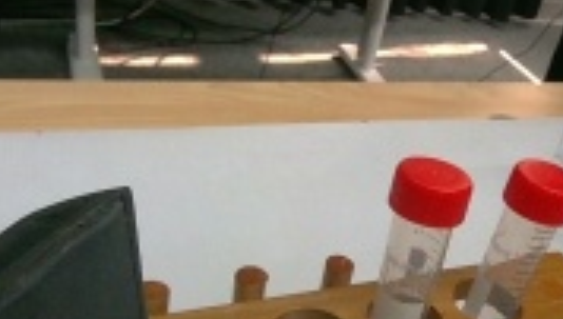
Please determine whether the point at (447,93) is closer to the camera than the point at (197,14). Yes
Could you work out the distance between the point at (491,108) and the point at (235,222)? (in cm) My estimate is 30.6 cm.
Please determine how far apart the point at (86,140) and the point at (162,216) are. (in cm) It's about 7.7 cm.
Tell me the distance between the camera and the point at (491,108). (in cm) Around 57.6 cm.
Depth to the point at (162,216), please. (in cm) 35.8 cm from the camera.
